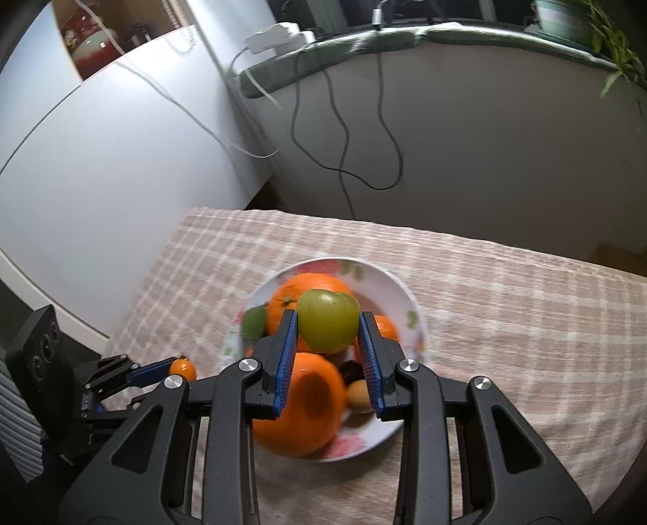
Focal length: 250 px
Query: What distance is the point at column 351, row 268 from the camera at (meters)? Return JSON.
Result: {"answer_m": 0.224}
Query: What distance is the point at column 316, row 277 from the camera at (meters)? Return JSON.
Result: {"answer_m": 0.193}
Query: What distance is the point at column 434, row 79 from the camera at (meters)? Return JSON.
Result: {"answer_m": 0.316}
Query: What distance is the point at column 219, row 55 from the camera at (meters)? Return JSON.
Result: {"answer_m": 0.429}
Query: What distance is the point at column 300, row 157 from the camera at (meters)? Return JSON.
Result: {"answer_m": 0.595}
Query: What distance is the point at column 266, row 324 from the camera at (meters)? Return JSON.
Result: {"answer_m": 0.190}
